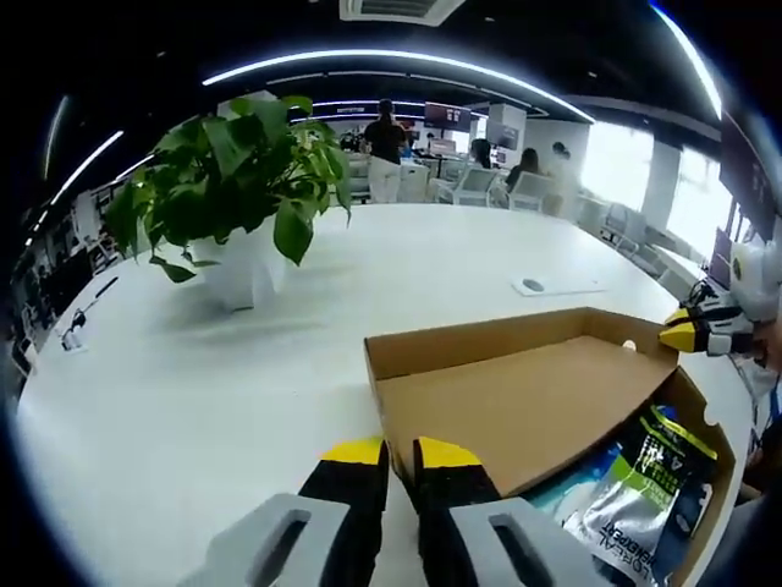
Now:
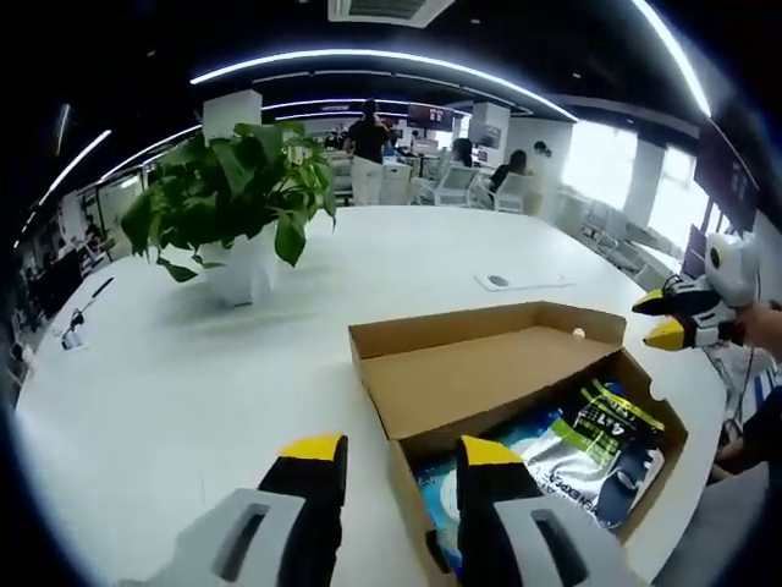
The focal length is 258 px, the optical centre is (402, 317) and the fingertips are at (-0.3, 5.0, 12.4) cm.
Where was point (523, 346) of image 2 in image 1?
[571, 361]
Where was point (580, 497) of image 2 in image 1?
[638, 549]
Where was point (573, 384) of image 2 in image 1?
[633, 413]
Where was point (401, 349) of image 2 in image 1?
[431, 366]
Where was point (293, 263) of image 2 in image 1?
[298, 260]
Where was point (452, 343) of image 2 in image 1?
[490, 358]
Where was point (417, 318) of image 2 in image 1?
[449, 330]
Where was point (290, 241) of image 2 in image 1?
[292, 232]
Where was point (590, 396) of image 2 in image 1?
[648, 426]
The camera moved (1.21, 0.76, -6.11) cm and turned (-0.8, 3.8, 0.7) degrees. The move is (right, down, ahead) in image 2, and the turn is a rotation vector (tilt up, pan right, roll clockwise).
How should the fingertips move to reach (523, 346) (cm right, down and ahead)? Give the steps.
Same point in image 1: (571, 361)
Lens distortion: too large to triangulate
Estimated depth ≈ 29.6 cm
Right of the camera ≈ 15.1 cm
Down from the camera ≈ 3.6 cm
Offset = (right, down, depth) − fingertips = (15.1, 3.6, 29.6) − (-0.3, 5.0, 12.4) = (15.4, -1.4, 17.2) cm
Would the fingertips close on that exact spot? no
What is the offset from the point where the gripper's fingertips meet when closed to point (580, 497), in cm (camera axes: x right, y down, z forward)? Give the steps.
Same point in image 1: (638, 549)
Lens distortion: too large to triangulate
Estimated depth ≈ 12.6 cm
Right of the camera ≈ 13.7 cm
Down from the camera ≈ 13.8 cm
Offset = (right, down, depth) − fingertips = (13.7, 13.8, 12.6) − (-0.3, 5.0, 12.4) = (14.0, 8.8, 0.2) cm
Would the fingertips close on that exact spot? no
